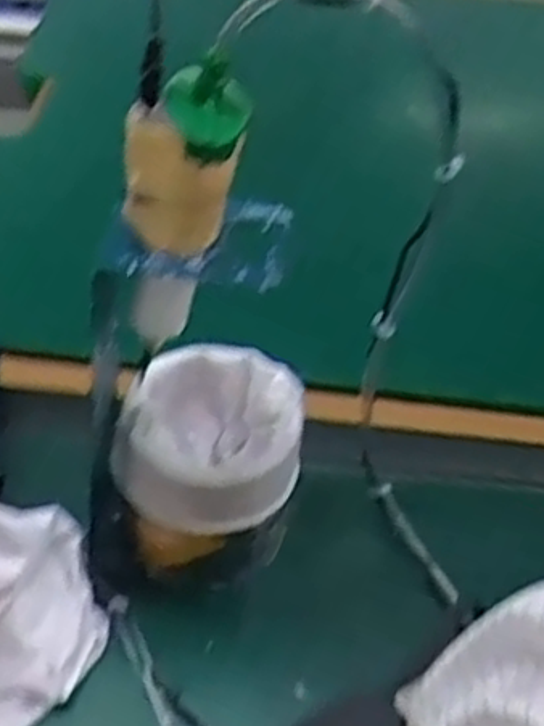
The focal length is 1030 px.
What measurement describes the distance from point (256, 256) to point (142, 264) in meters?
0.046

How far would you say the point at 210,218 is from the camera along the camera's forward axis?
1.293 feet

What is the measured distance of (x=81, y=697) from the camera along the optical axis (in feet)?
1.603

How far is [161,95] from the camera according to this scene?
36.5 cm

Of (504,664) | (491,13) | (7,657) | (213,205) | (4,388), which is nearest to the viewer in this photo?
(504,664)

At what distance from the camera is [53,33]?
810 millimetres

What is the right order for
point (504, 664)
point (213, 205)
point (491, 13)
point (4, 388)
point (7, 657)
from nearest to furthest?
point (504, 664)
point (213, 205)
point (7, 657)
point (4, 388)
point (491, 13)

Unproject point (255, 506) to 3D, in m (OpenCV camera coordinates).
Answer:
(-0.008, 0.067, 0.483)

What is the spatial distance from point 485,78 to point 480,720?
75.7cm

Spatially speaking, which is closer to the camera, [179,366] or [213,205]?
[213,205]

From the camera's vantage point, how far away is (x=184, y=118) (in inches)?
14.13

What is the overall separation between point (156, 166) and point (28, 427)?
10.44 inches

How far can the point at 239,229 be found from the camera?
407 mm

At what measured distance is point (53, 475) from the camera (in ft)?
2.001

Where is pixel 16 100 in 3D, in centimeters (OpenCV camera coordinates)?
(-22.7, -23.3, 90.4)

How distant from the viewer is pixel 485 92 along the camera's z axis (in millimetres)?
942

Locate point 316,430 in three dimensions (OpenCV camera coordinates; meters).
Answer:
(0.024, 0.037, 0.569)

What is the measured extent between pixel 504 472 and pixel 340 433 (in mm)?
94

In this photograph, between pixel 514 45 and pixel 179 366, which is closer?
pixel 179 366

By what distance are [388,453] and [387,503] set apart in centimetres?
3.8

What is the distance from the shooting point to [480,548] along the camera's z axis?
0.597 meters

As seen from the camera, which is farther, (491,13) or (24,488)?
(491,13)

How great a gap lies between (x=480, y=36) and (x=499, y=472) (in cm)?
43.6
